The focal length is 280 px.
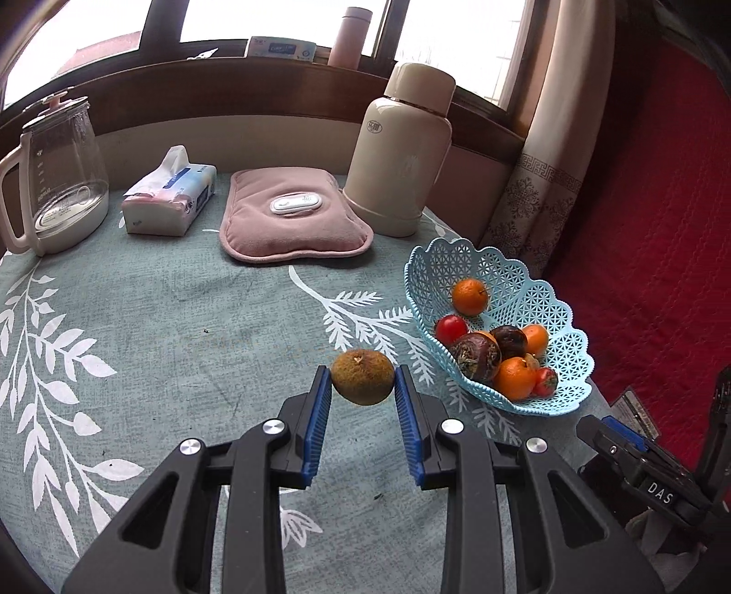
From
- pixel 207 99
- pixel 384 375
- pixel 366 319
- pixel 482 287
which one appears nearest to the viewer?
pixel 384 375

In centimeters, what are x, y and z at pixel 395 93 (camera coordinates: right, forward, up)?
(4.1, 28.1, 26.1)

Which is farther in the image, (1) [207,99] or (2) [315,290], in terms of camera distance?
(1) [207,99]

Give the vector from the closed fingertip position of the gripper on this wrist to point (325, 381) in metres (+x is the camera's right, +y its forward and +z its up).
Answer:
(-0.015, -0.021, 0.003)

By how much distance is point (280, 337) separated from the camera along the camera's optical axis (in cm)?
21.3

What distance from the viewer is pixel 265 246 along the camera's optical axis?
10.46 inches

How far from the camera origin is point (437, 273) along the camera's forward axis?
0.291 meters

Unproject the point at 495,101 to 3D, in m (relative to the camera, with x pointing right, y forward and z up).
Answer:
(0.463, 0.712, 0.696)

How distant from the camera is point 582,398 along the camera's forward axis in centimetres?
17.1

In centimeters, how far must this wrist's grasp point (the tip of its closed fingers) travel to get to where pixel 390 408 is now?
7.7

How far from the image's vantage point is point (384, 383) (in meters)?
0.113

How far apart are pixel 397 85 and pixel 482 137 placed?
20.46 inches

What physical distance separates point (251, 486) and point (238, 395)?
0.132 m

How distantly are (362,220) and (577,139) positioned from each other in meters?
0.804

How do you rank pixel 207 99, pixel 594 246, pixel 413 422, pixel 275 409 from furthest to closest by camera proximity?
pixel 594 246 → pixel 207 99 → pixel 275 409 → pixel 413 422

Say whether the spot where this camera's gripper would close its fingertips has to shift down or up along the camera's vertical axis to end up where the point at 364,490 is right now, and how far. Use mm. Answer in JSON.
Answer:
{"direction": "down", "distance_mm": 81}

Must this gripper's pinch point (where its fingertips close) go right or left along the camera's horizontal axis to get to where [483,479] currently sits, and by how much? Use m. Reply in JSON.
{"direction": "right", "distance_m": 0.030}

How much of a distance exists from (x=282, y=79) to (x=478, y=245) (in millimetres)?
861

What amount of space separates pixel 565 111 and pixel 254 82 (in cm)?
83.8

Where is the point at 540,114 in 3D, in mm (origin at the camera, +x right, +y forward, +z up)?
(556, 602, 586)

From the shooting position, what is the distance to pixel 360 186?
0.358 metres

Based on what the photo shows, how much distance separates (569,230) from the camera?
821 millimetres

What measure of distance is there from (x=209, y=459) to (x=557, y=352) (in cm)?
31.7

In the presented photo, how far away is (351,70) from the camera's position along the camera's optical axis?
0.409 metres

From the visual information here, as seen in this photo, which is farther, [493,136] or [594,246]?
[594,246]

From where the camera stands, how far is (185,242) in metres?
0.264

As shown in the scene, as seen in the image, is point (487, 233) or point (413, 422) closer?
point (413, 422)
